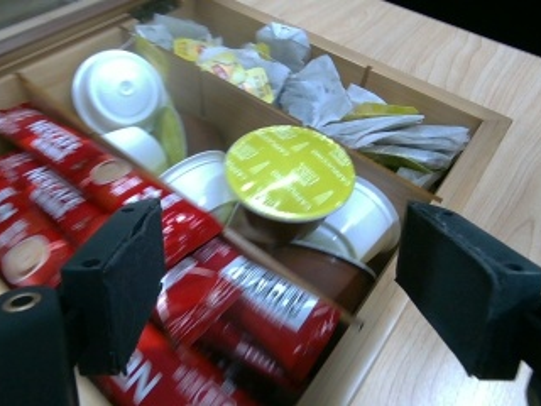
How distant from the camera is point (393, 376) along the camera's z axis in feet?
0.61

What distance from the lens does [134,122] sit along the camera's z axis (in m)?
0.20

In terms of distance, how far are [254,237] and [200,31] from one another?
17.6 cm

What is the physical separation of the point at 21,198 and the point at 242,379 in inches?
4.20

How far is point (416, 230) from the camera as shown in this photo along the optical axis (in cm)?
9.1

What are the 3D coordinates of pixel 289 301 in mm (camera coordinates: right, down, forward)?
(6, 33, 124)

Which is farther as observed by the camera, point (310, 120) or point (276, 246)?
point (310, 120)

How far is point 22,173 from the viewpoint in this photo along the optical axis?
0.516 ft

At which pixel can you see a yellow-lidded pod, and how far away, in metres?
(291, 171), 0.148 metres

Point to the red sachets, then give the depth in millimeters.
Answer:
[39, 203], 143 millimeters

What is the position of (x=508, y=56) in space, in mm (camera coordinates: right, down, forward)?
(242, -150, 390)

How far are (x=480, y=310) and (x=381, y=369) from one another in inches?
5.35

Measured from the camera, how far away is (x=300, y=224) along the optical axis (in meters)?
0.14

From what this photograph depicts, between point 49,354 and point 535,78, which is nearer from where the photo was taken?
point 49,354

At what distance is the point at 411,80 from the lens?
0.21 metres

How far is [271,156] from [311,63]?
101mm

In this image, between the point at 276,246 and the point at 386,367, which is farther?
the point at 386,367

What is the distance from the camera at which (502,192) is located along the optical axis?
271 mm

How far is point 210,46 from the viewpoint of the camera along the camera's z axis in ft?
0.83
